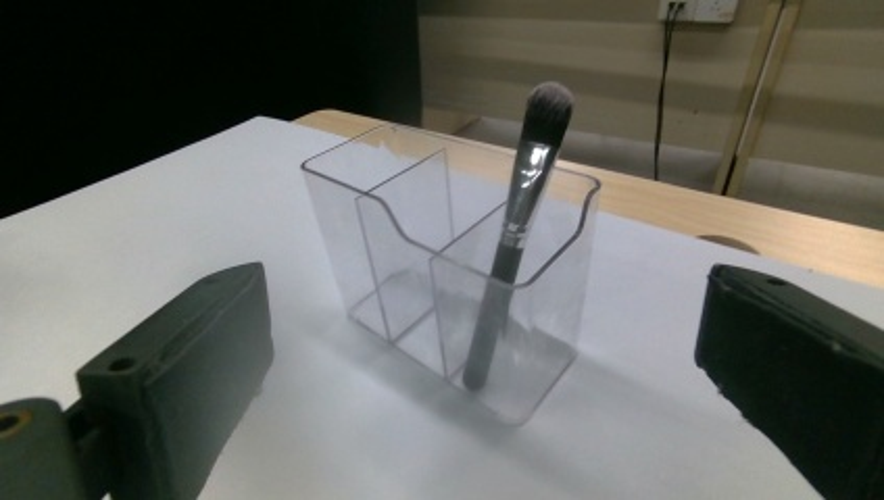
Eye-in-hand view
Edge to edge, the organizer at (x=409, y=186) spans 0.132 m.
